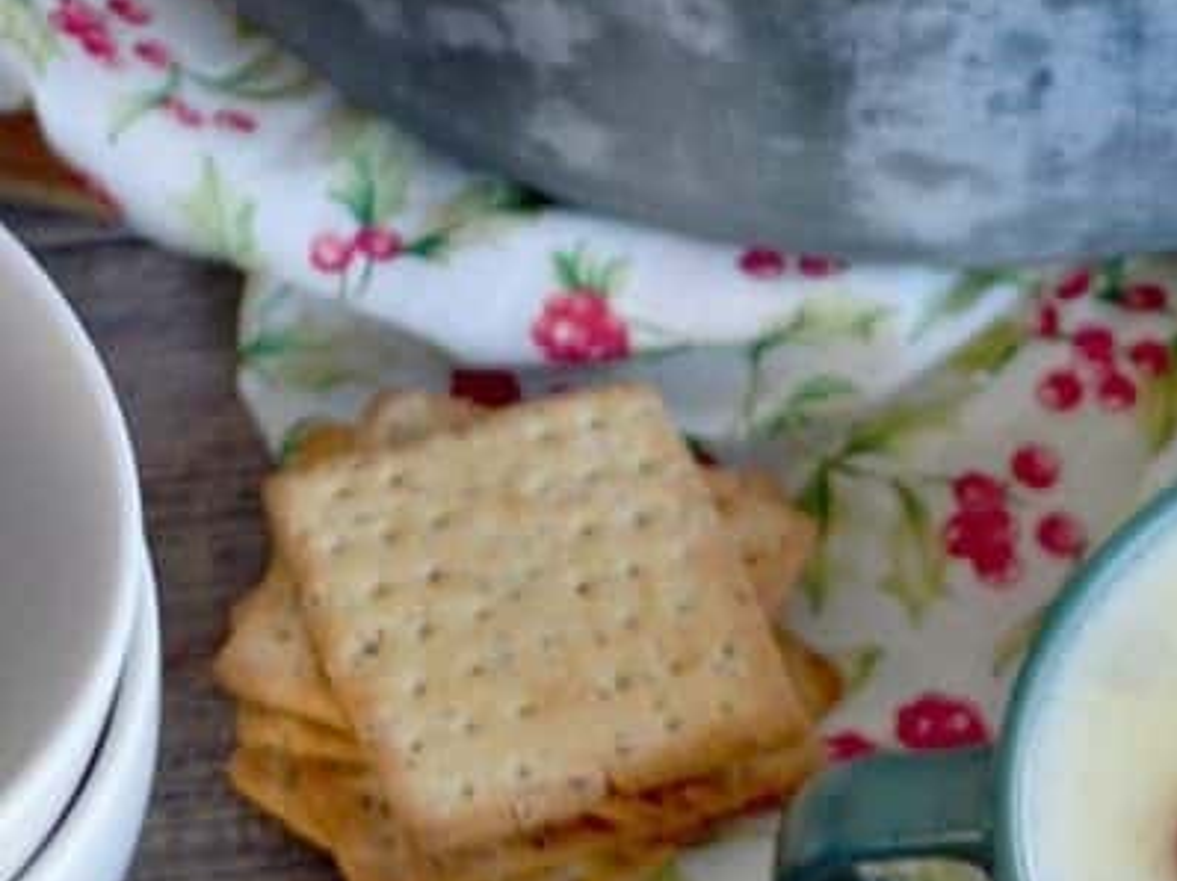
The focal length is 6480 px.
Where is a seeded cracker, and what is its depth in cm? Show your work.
Location: (533, 616)
Edges: (279, 542), (788, 690)
Size in pixels = sqrt((788 - 279)^2 + (690 - 542)^2) = 530 px
Physical size ≈ 6.8 cm
Distance from the camera = focal length * physical size / size in pixels = 6480 * 6.8 / 530 = 83.1 cm
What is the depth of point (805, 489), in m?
0.884
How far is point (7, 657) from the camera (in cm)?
76.3
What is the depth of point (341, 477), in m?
0.844
